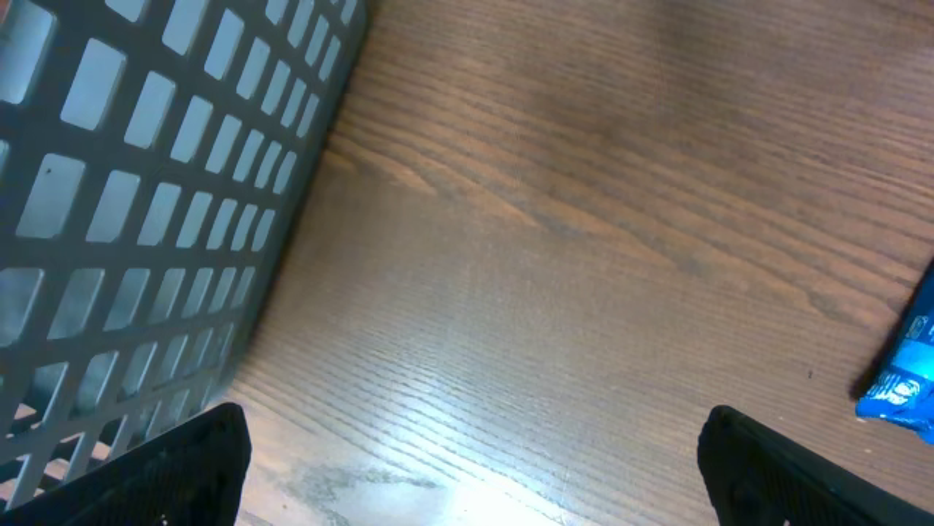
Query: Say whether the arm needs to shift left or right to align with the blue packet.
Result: My answer: right.
